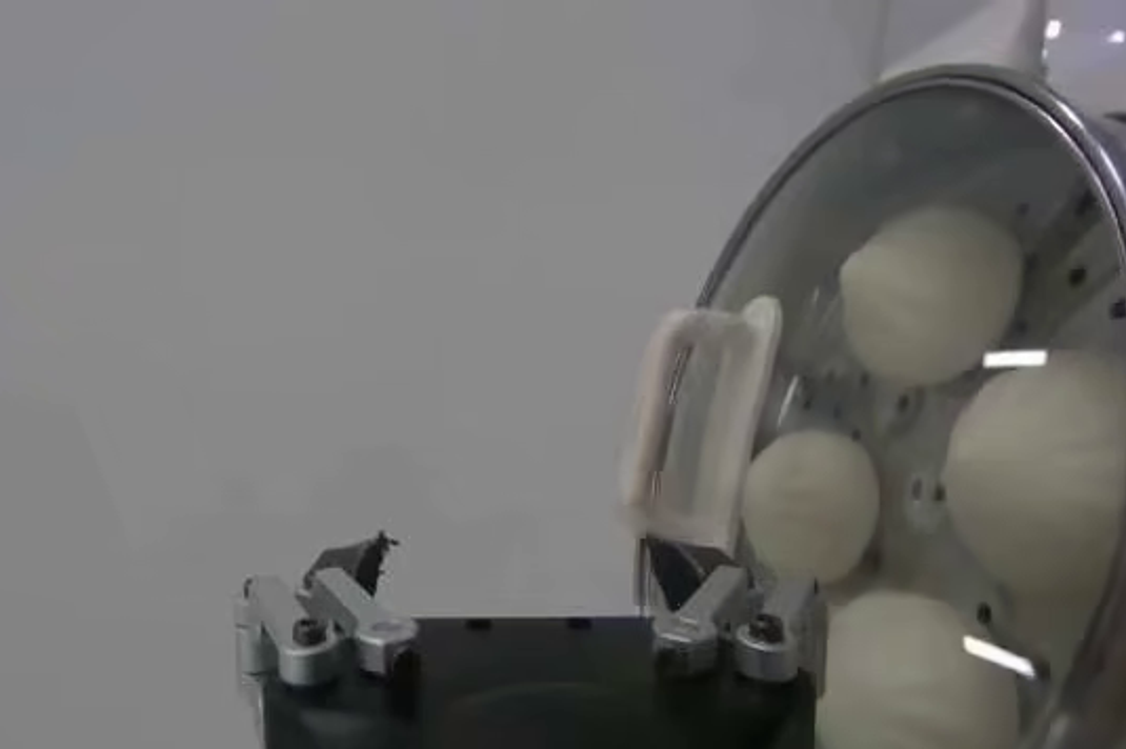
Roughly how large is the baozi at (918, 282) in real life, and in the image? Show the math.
Physical size ≈ 7.5 cm
Edge pixels: (873, 236), (984, 348)
Apparent size = √((984 - 873)² + (348 - 236)²) = 158 px
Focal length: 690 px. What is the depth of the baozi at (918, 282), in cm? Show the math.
Distance from the camera = focal length · physical size / apparent size = 690 · 7.5 / 158 = 32.8 cm
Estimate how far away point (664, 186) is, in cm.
61.1
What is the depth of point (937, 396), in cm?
30.5
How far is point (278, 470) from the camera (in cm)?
54.3
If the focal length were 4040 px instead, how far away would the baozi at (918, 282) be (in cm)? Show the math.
Distance from the camera = focal length · physical size / apparent size = 4040 · 7.5 / 158 = 191.8 cm
